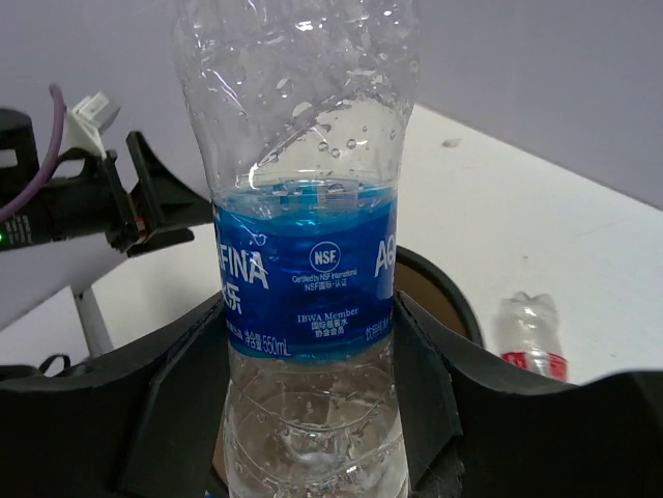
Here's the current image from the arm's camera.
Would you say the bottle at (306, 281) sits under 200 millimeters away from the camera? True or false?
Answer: true
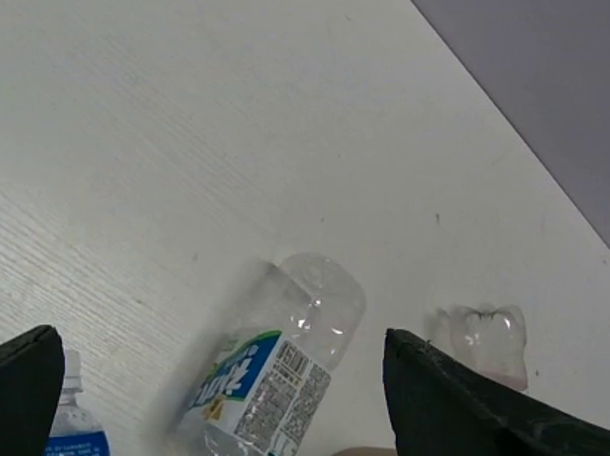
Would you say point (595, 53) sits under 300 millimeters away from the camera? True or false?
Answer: false
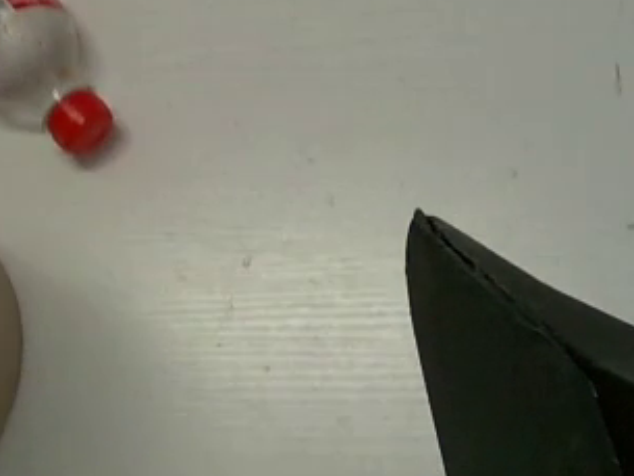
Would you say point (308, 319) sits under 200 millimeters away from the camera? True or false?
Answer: false
